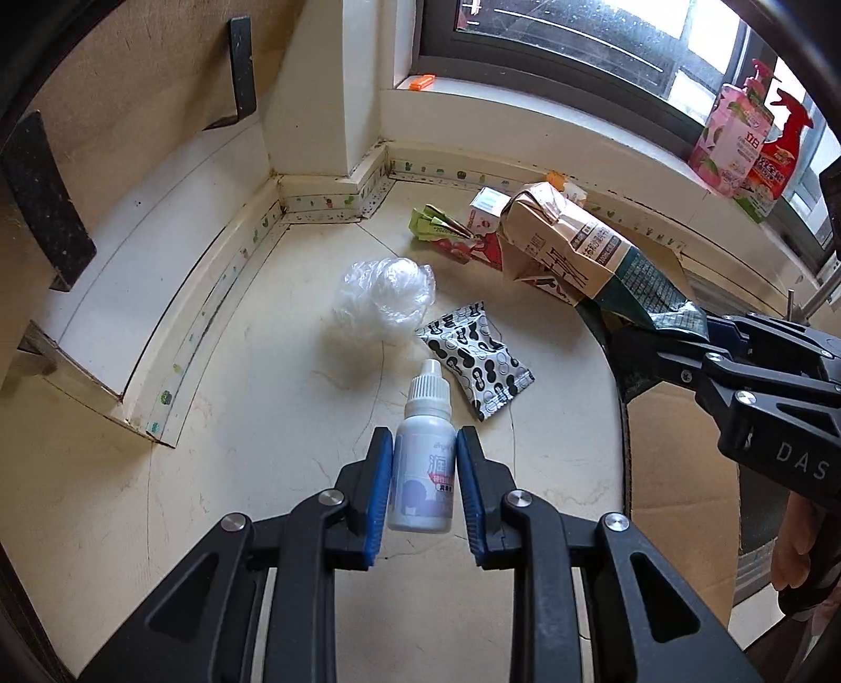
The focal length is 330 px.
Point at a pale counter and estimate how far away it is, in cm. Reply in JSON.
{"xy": [252, 474], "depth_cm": 17.6}
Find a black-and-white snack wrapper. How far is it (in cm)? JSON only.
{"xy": [476, 359], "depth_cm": 20.4}
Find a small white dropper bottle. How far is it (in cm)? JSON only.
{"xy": [423, 462], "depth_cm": 10.9}
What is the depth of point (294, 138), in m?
0.242
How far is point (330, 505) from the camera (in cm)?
7.6
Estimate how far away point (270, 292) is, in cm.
24.9
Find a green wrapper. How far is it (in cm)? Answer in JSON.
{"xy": [430, 222], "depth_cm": 24.8}
